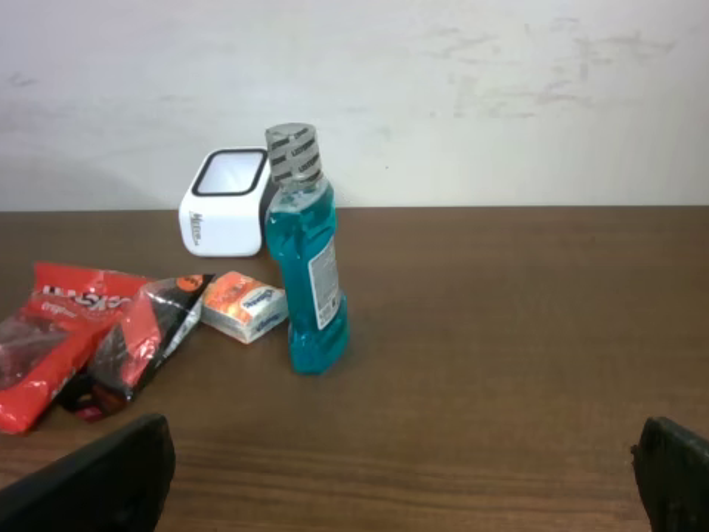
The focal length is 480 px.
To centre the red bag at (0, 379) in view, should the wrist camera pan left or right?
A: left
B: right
A
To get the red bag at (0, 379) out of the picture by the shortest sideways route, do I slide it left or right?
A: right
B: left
B
